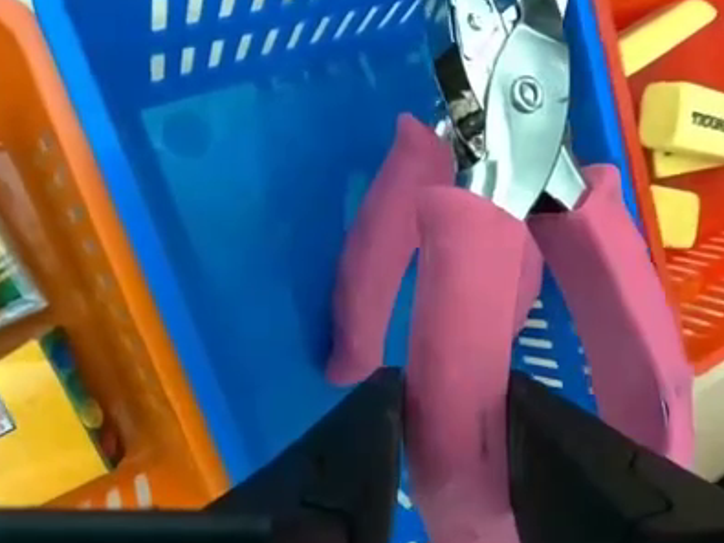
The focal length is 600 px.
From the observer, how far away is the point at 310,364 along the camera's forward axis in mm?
182

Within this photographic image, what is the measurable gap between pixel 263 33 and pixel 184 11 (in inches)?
1.14

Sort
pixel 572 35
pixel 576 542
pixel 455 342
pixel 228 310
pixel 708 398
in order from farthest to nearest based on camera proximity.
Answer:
pixel 708 398 → pixel 228 310 → pixel 572 35 → pixel 455 342 → pixel 576 542

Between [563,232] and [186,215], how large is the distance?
100 mm

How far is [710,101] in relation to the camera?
202 millimetres

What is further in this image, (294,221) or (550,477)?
(294,221)

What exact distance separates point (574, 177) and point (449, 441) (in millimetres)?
68

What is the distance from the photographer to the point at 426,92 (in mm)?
191

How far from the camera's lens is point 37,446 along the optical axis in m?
0.140

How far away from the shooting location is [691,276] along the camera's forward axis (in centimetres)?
21.7

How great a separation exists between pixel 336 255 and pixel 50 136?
0.292ft

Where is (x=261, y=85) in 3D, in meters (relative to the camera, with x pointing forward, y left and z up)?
(0.172, 0.028, 0.053)

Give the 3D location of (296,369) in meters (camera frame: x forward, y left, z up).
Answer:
(0.181, 0.020, -0.030)

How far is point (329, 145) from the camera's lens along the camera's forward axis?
0.180 m

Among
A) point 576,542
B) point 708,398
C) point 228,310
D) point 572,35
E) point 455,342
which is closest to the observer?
point 576,542

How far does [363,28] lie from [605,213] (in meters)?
0.088

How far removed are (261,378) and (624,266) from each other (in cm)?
10.6

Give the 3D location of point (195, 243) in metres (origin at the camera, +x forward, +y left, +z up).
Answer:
(0.168, 0.046, 0.008)

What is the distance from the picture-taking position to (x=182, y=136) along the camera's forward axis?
0.165m

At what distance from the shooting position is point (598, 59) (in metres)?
0.148

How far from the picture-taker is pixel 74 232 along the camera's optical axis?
13.8cm

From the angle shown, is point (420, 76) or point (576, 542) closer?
point (576, 542)

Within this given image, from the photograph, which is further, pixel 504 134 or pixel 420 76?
pixel 420 76
